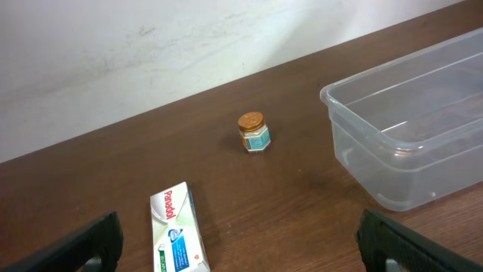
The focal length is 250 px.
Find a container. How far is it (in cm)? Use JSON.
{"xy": [406, 106], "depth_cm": 32.8}
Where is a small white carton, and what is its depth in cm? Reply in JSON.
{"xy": [178, 249], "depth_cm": 24.8}
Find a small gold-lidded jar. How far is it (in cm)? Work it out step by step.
Pixel: (253, 129)
Opposite edges: (248, 113), (260, 150)
Size in pixels = √((260 - 248)² + (150 - 113)²) = 39 px
Physical size ≈ 6.1 cm
Distance from the camera = focal length × physical size / size in pixels = 250 × 6.1 / 39 = 39.1 cm
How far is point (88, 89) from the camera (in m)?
0.56
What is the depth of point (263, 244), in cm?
26.0
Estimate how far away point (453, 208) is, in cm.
23.9
